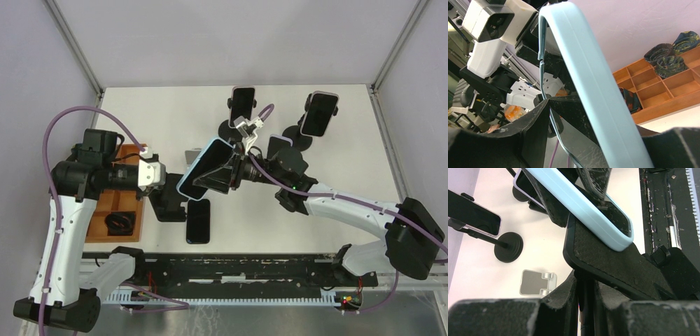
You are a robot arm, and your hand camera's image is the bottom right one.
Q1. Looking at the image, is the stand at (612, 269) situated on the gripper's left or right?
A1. right

